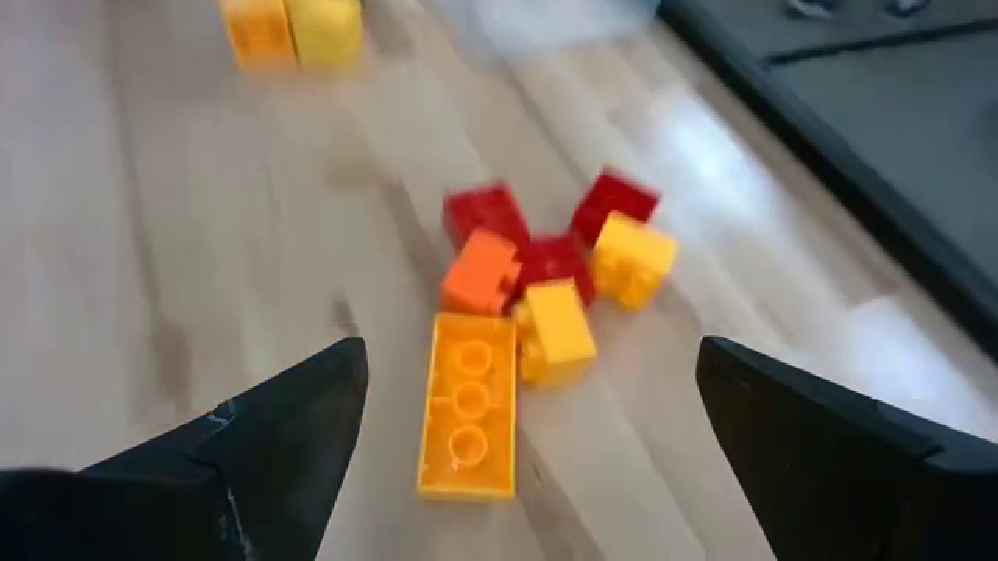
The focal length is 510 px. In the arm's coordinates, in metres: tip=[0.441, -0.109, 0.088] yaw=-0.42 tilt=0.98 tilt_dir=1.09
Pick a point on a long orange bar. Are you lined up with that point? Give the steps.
Long orange bar: at (467, 402)
Spot straight below the gripper: (506, 461)
Error right in the picture ≈ -0.014 m
Error up in the picture ≈ 0.020 m
Picture right, in the arm's axes = (cos(yaw), sin(yaw)) = (cos(-0.42), sin(-0.42)) = (0.913, -0.408)
Picture up, in the arm's axes = (-sin(yaw), cos(yaw)) = (0.408, 0.913)
Move = error right · picture right + error up · picture up = -0.014 · (0.913, -0.408) + 0.020 · (0.408, 0.913) = (-0.005, 0.024) m
Target = tip + move = (0.441, -0.109) + (-0.005, 0.024) = (0.436, -0.085) m
Length of the move = √((-0.005)² + 0.024²) = 0.025 m
Lined up (within 0.02 m)? 0.025 ≥ 0.02, so no
